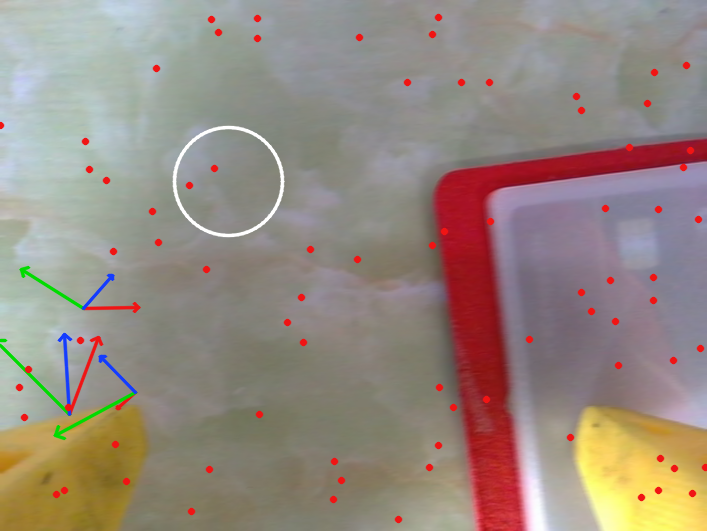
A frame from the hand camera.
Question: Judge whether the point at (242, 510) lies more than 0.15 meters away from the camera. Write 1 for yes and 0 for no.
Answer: 0

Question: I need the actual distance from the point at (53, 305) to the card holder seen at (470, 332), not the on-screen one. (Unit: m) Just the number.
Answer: 0.099

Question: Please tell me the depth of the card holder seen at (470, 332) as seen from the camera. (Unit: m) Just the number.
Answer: 0.102

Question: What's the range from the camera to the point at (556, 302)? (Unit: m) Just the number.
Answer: 0.103

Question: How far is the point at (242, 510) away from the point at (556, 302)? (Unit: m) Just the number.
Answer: 0.089

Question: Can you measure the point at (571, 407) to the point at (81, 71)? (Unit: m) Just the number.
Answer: 0.143

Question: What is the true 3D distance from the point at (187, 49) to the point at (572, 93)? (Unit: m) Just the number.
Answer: 0.094

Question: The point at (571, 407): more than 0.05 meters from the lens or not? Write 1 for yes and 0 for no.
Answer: 1

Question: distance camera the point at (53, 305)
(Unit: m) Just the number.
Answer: 0.102

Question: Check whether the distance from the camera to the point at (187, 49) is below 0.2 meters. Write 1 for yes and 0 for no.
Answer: 1

